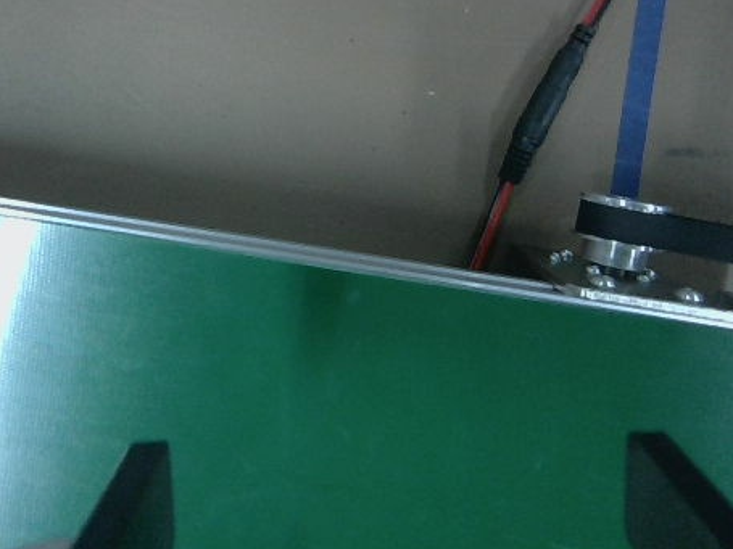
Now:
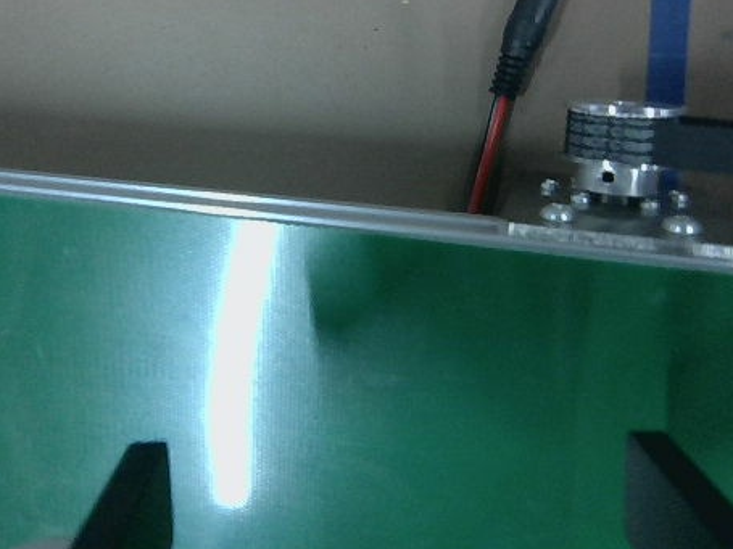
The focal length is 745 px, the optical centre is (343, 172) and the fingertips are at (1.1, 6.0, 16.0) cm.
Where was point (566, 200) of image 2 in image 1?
[584, 269]
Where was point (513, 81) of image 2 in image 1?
[519, 169]
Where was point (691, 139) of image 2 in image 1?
[684, 231]
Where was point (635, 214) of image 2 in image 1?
[640, 284]
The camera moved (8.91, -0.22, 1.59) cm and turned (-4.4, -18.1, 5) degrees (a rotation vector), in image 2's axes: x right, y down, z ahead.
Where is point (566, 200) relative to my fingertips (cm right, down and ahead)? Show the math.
Same point in image 1: (584, 269)
Lens distortion: small
With the camera's turn undone = (584, 269) rotated by (4.4, 18.1, -5) degrees = (889, 186)
Disparity in x = 889 - 566 = 323 px
Pixels from centre = 889 - 343 = 546 px
Depth = (focal length * move right - pixels from centre * move ahead) / disparity = (745 * 8.91 - 546 * 1.59) / 323 = (6637.95 - 868.14) / 323 = 5769.81 / 323 = 17.9 cm
Right of the camera = (x - centre x) * depth / focal length = (566 - 343) * 17.9 / 745 = 5.4 cm
Down from the camera = (y - centre y) * depth / focal length = (200 - 172) * 17.9 / 745 = 0.7 cm
From the fingertips = (right, down, depth) - fingertips = (5.4, 0.7, 17.9) - (1.1, 6.0, 16.0) = (4.3, -5.3, 1.9) cm
Between the fingers? no
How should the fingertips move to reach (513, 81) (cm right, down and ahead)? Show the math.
Same point in image 1: (519, 169)
Lens distortion: small
With the camera's turn undone = (519, 169) rotated by (4.4, 18.1, -5) degrees = (795, 78)
Disparity in x = 795 - 513 = 282 px
Pixels from centre = 795 - 343 = 452 px
Depth = (focal length * move right - pixels from centre * move ahead) / disparity = (745 * 8.91 - 452 * 1.59) / 282 = (6637.95 - 718.68) / 282 = 5919.27 / 282 = 21.0 cm
Right of the camera = (x - centre x) * depth / focal length = (513 - 343) * 21.0 / 745 = 4.8 cm
Down from the camera = (y - centre y) * depth / focal length = (81 - 172) * 21.0 / 745 = -2.6 cm
From the fingertips = (right, down, depth) - fingertips = (4.8, -2.6, 21.0) - (1.1, 6.0, 16.0) = (3.7, -8.6, 5.0) cm
Between the fingers? no
